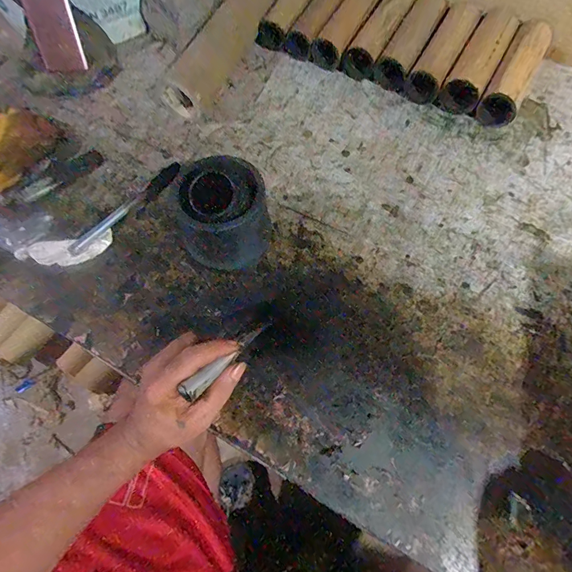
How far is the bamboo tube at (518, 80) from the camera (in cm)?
55.1
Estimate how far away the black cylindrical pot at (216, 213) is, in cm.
45.0
